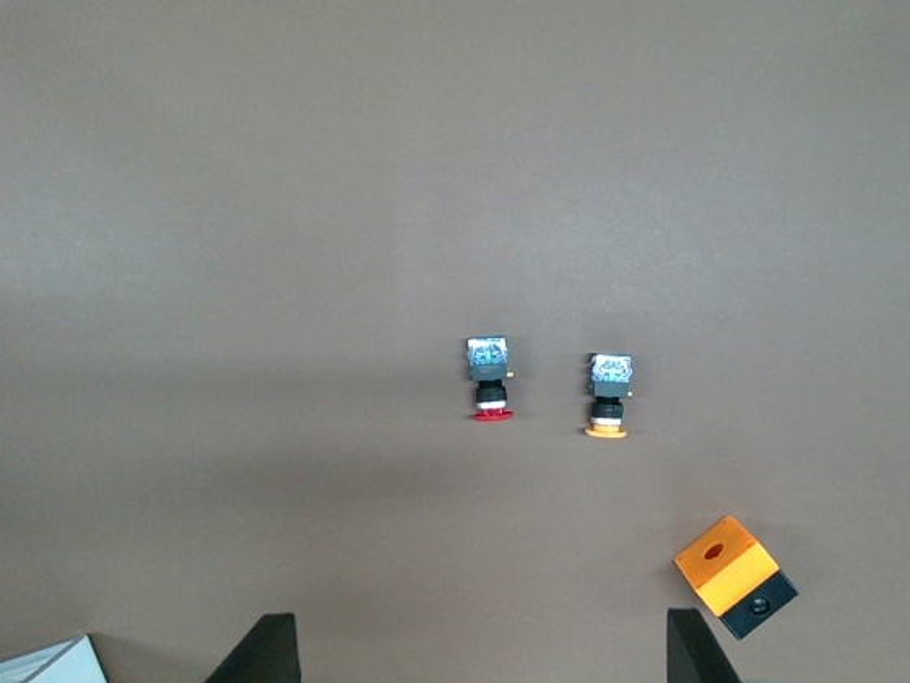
In the gripper's frame, the yellow-capped push button at (606,399) sits relative to its pointing line, up or down, at 0.5 centimetres up.
Ignoring sideways offset, the orange block at (732,576) is ahead of the fingertips along the gripper's axis by 37.3 centimetres.
Measured against the claw, the yellow-capped push button at (606,399) lies right.
In the pointing direction, the distance still to close between the jaws and the yellow-capped push button at (606,399) is 42.5 centimetres.
To bring the tool in line with the orange block at (732,576), nudge it right.
